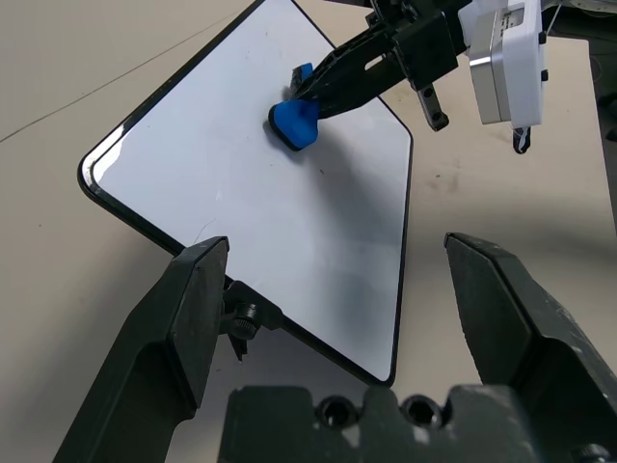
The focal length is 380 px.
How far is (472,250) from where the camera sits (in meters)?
0.104

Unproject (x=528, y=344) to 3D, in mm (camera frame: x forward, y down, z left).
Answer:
(76, 22, -44)

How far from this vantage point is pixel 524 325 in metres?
0.078

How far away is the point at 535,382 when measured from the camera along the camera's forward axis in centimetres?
7.6

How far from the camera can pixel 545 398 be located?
0.073 metres

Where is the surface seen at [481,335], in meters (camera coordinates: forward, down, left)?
(0.094, 0.025, -0.043)

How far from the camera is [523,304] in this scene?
82mm

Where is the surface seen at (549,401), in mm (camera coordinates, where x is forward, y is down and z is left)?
(72, 32, -46)

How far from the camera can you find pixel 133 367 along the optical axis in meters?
0.068

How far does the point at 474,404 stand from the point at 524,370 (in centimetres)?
2.8

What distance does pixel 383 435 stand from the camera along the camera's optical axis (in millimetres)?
53

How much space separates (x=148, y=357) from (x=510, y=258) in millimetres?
86

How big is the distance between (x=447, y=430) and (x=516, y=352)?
1.39 inches

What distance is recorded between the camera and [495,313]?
0.294ft

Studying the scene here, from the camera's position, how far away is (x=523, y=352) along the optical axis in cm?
7.7
